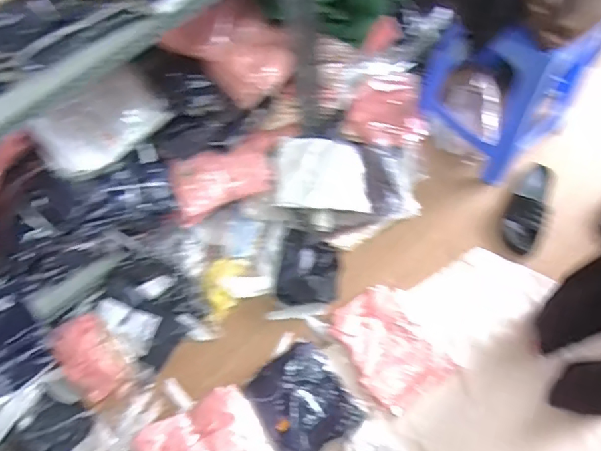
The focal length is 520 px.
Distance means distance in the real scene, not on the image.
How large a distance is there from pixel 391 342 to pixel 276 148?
0.59 meters

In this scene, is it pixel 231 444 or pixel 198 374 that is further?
pixel 198 374

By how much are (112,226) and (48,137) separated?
0.784ft

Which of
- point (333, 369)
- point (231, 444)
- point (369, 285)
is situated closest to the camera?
point (231, 444)

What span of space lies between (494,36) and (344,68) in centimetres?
47.4

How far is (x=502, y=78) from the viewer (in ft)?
4.76

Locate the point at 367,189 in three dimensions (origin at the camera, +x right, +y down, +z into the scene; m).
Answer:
(0.182, -0.097, 1.401)

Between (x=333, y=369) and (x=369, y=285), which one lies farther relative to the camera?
(x=369, y=285)

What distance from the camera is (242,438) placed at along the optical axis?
45.22 inches

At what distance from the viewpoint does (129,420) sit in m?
1.27

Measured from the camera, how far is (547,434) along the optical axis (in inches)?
46.86

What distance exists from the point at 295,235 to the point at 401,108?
1.728 feet

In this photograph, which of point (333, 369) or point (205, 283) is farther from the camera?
point (205, 283)

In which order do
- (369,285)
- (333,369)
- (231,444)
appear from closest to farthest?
(231,444) → (333,369) → (369,285)

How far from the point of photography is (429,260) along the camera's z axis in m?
1.42

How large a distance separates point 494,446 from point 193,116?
102.8 centimetres

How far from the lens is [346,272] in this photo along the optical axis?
137.7 cm

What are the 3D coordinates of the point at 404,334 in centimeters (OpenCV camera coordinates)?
(26.1, 27.4, 128.8)

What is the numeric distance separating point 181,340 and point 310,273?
366 mm

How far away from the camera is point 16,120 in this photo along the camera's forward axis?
859 millimetres

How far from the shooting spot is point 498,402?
1201 mm

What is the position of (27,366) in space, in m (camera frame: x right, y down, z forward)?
(-0.626, 0.325, 1.239)

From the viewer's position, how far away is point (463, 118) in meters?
1.42
